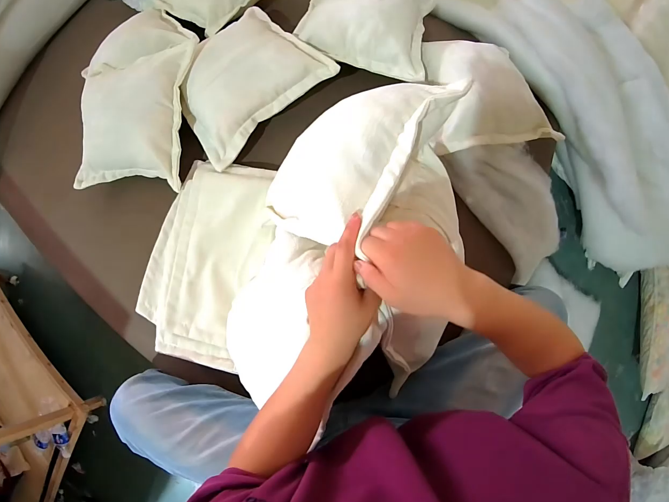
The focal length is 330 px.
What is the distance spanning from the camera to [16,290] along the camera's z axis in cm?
91.5

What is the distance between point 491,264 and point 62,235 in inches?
40.13

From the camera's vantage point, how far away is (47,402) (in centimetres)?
69.2

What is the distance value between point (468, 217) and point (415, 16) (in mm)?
492

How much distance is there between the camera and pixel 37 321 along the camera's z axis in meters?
0.92

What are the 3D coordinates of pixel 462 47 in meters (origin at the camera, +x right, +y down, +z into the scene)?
(0.290, -0.438, 0.575)

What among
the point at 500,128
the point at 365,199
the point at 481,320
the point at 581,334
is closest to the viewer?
the point at 481,320

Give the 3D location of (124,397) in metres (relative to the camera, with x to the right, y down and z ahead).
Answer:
(-0.369, 0.262, 0.456)

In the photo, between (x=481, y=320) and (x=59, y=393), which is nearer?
(x=481, y=320)

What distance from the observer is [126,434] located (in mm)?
431

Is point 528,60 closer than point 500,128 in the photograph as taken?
No

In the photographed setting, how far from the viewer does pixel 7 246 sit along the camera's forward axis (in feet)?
3.05

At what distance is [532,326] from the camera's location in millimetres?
289

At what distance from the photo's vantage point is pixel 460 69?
558 mm

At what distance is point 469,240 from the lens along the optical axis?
65.7cm

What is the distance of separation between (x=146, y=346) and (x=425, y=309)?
60.0 centimetres

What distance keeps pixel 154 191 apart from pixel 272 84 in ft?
1.14

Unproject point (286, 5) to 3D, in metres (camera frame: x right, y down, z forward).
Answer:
(-0.117, -0.722, 0.758)

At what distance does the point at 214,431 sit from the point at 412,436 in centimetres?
31.6

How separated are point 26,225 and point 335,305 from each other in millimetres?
955

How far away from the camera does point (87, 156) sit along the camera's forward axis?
0.57 metres

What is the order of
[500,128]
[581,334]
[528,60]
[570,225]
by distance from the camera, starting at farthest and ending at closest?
[570,225]
[581,334]
[528,60]
[500,128]

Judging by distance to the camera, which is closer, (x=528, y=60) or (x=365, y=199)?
(x=365, y=199)
